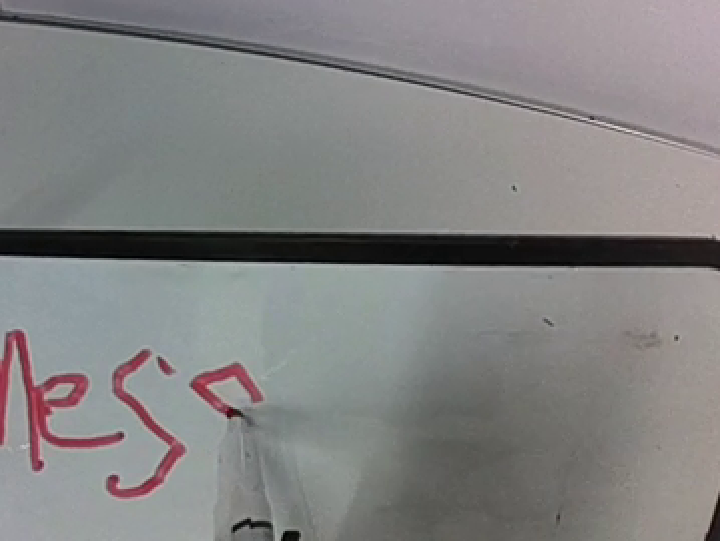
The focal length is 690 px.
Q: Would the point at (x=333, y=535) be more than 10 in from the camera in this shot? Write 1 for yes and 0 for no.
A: 0
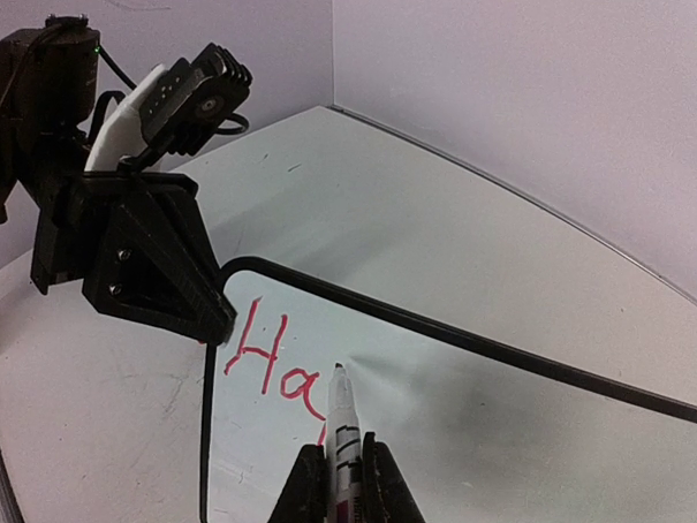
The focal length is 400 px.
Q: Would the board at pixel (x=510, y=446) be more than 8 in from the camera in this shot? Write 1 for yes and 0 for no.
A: 0
